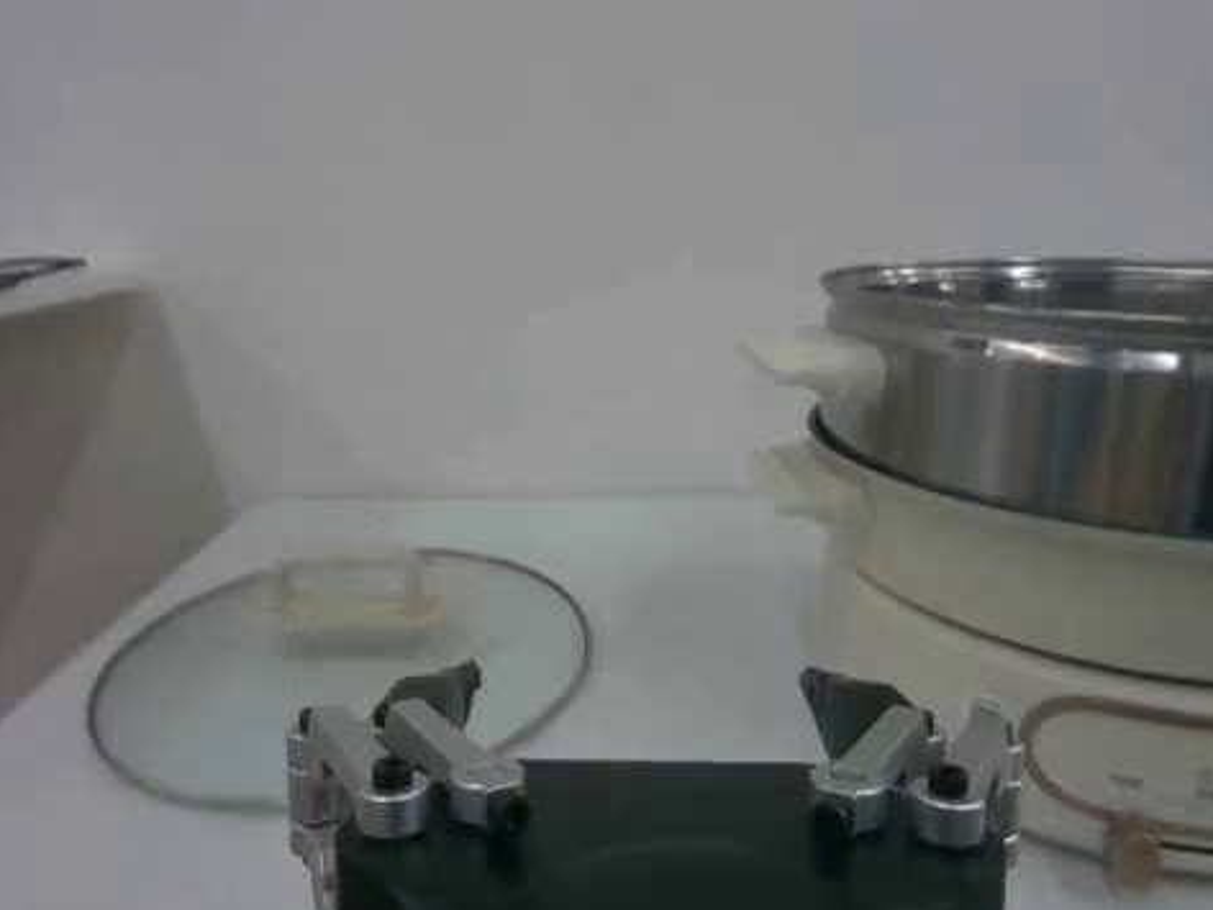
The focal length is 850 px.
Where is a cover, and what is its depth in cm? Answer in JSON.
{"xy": [342, 662], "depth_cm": 49.9}
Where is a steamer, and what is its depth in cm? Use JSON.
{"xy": [1127, 460], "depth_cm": 28.2}
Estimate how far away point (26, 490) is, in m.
0.77
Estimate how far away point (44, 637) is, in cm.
81.8
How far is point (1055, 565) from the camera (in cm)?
30.1
